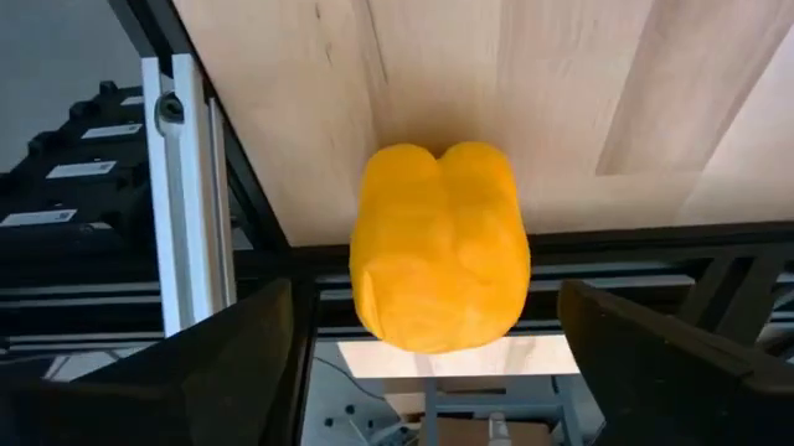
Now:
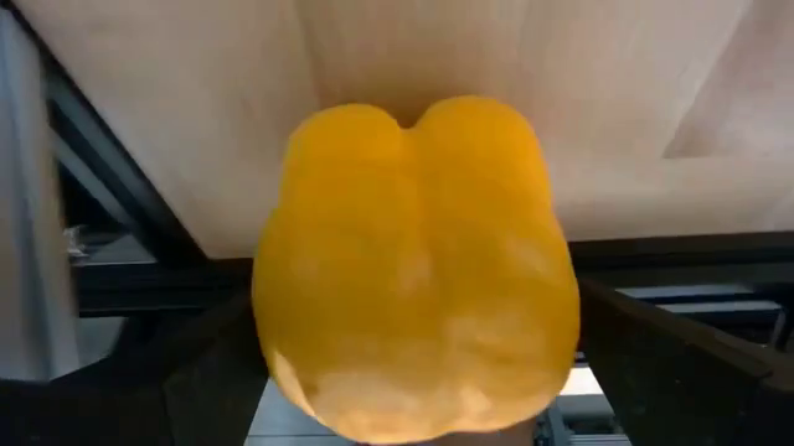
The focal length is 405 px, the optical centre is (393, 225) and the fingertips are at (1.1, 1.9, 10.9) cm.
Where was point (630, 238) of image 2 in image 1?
[580, 231]
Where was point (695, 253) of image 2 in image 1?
[627, 241]
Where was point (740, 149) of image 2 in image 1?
[642, 170]
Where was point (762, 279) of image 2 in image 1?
[673, 258]
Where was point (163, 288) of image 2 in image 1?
[261, 267]
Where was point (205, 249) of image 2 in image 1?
[289, 240]
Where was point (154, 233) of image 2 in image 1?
[258, 229]
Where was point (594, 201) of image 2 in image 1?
[550, 204]
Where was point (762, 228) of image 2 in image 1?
[671, 224]
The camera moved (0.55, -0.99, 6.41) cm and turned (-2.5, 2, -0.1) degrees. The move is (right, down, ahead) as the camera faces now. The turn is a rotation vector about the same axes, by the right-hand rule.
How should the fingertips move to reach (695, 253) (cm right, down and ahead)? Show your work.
Match in image 1: (627, 241)
Lens distortion: small
Corrected for the turn = (627, 241) rotated by (2.5, -2, 0.1) degrees = (608, 224)
Disparity in x = 608 - 695 = -87 px
Pixels from centre = 608 - 393 = 215 px
Depth = (focal length * move right - pixels from centre * move ahead) / disparity = (405 * 0.55 - 215 * 6.41) / (-87) = (222.75 - 1378.15) / (-87) = -1155.4 / (-87) = 13.3 cm
Right of the camera = (x - centre x) * depth / focal length = (695 - 393) * 13.3 / 405 = 9.9 cm
Down from the camera = (y - centre y) * depth / focal length = (253 - 225) * 13.3 / 405 = 0.9 cm
Offset = (right, down, depth) - fingertips = (9.9, 0.9, 13.3) - (1.1, 1.9, 10.9) = (8.8, -1.0, 2.4) cm
Between the fingers? no
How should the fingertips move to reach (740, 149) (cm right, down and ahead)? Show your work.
Match in image 1: (642, 170)
Lens distortion: small
Corrected for the turn = (642, 170) rotated by (2.5, -2, 0.1) degrees = (625, 154)
Disparity in x = 625 - 740 = -115 px
Pixels from centre = 625 - 393 = 232 px
Depth = (focal length * move right - pixels from centre * move ahead) / disparity = (405 * 0.55 - 232 * 6.41) / (-115) = (222.75 - 1487.12) / (-115) = -1264.37 / (-115) = 11.0 cm
Right of the camera = (x - centre x) * depth / focal length = (740 - 393) * 11.0 / 405 = 9.4 cm
Down from the camera = (y - centre y) * depth / focal length = (149 - 225) * 11.0 / 405 = -2.1 cm
Offset = (right, down, depth) - fingertips = (9.4, -2.1, 11.0) - (1.1, 1.9, 10.9) = (8.3, -4.0, 0.1) cm
Between the fingers? no
